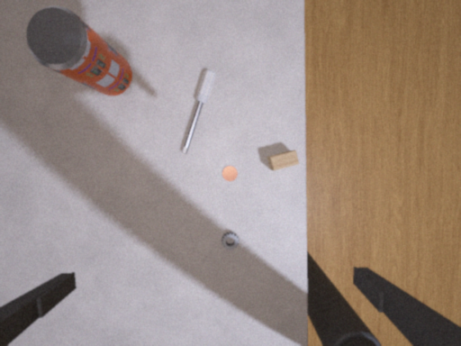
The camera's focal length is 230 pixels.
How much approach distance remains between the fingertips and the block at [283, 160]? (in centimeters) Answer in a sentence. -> The approach-axis offset between the TCP and the block at [283, 160] is 25.7 cm.
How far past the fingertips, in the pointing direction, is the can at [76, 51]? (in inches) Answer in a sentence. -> Along where the gripper points, the separation between its tips and the can at [76, 51] is 6.5 in.
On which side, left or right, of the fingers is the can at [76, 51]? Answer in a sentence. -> Relative to the end effector, the can at [76, 51] falls on the left.
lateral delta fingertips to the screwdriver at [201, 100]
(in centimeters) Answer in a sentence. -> The sideways correction needed to align the end effector with the screwdriver at [201, 100] is 4.3 cm to the left.
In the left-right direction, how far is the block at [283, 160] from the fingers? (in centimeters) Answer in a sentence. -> The side offset from the fingertips to the block at [283, 160] works out to 8.1 cm to the right.
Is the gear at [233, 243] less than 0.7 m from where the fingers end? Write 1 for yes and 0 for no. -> 1
